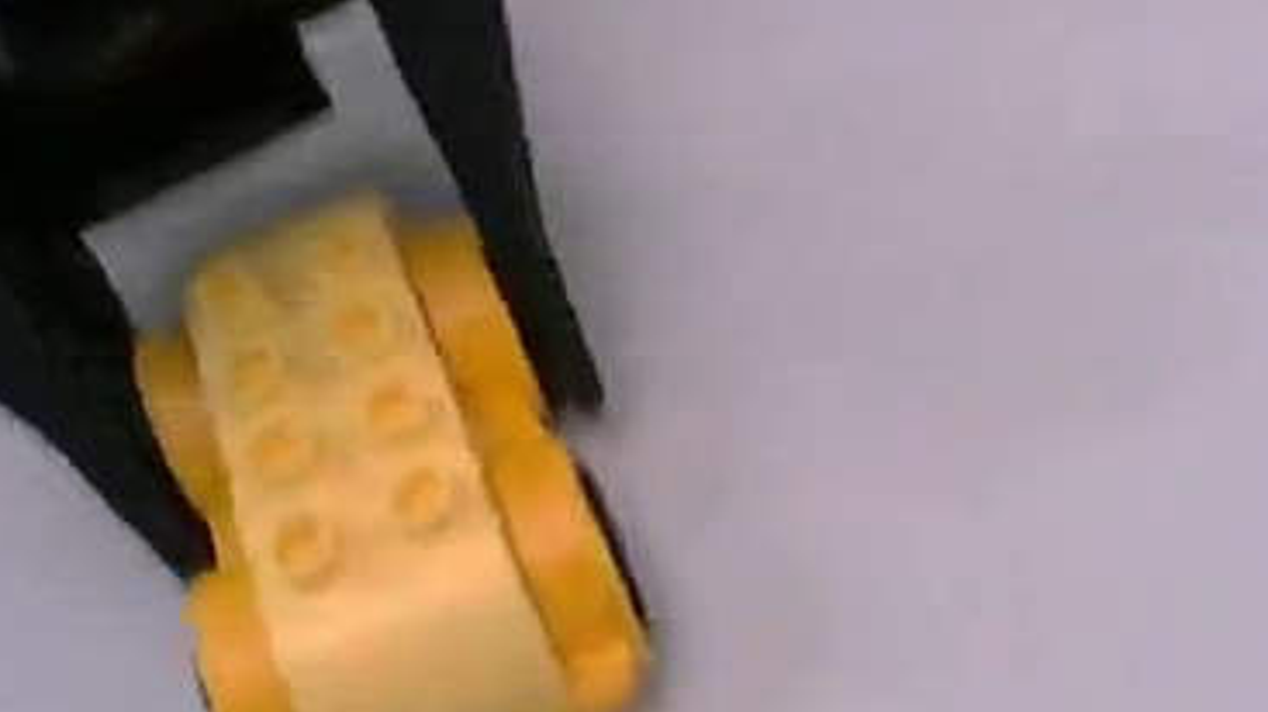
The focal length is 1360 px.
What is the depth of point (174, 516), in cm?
19.0
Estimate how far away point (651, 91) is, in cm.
26.6
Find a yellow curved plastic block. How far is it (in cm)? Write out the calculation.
Location: (416, 620)
Endpoints: (196, 584), (543, 430)
Span in the image = √((543 − 196)² + (584 − 430)²) = 380 px
True span ≈ 5.1 cm
Distance from the camera = focal length × true span ÷ span in the image = 1360 × 5.1 ÷ 380 = 18.3 cm
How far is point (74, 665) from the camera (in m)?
0.215
